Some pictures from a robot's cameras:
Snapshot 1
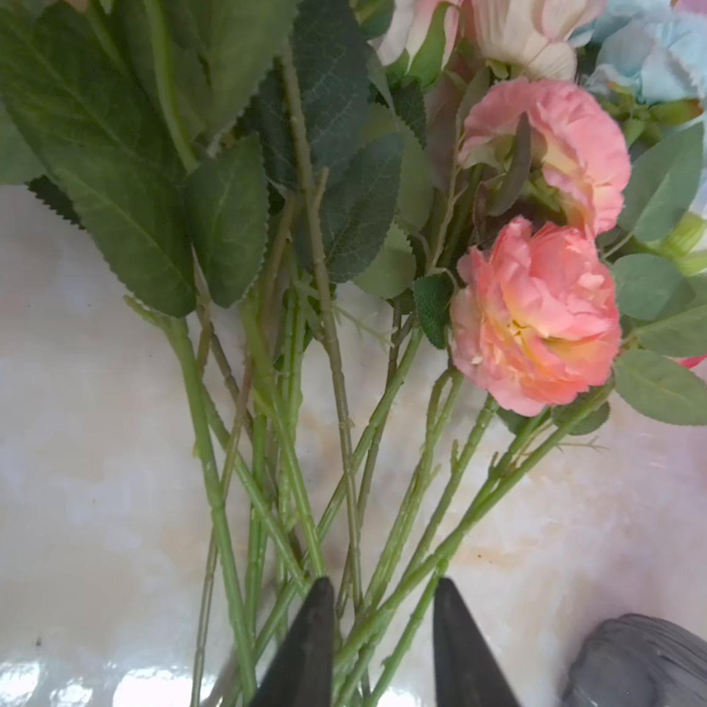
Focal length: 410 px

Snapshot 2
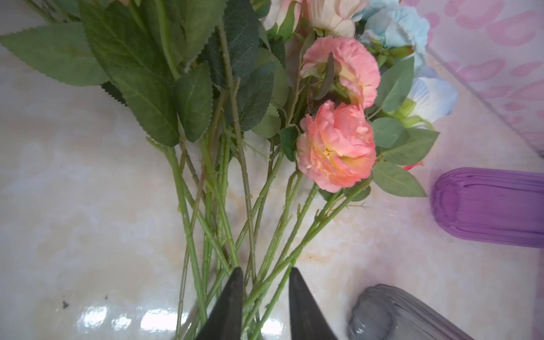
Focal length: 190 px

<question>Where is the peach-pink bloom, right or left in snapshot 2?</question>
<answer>right</answer>
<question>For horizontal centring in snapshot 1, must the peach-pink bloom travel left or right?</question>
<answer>left</answer>
